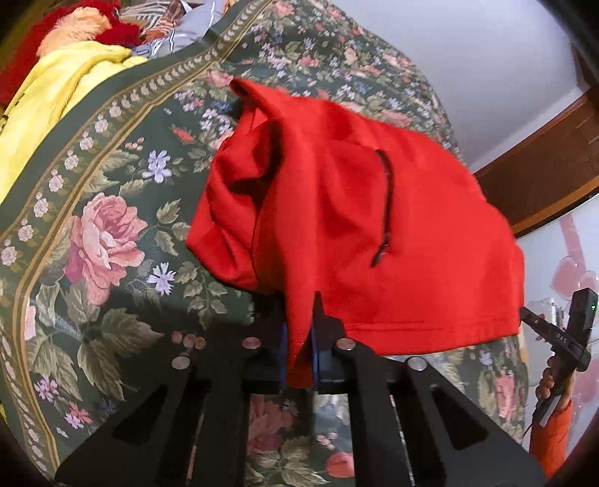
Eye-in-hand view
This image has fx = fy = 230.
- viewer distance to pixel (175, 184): 4.8 inches.
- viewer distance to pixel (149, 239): 3.9 inches.
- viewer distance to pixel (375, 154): 5.6 inches.
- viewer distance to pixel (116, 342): 2.7 inches.
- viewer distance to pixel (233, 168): 4.9 inches.
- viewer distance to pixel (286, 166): 4.3 inches.
